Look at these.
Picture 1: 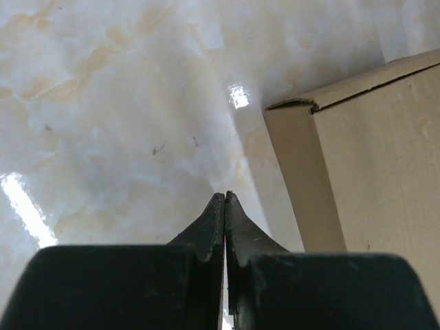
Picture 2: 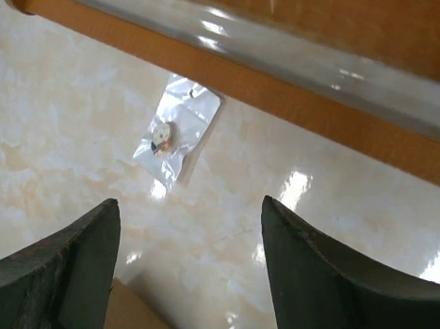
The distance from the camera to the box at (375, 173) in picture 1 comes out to 5.2 in.
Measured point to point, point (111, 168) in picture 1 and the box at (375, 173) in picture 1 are 5.4 in apart.
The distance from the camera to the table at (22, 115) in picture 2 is 13.4 in.
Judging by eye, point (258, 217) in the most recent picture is 10.1 in from the camera.
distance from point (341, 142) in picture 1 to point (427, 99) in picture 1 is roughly 2.1 in
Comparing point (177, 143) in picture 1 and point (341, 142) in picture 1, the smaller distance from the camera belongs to point (341, 142) in picture 1.
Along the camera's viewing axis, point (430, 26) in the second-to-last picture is 7.5 in out.
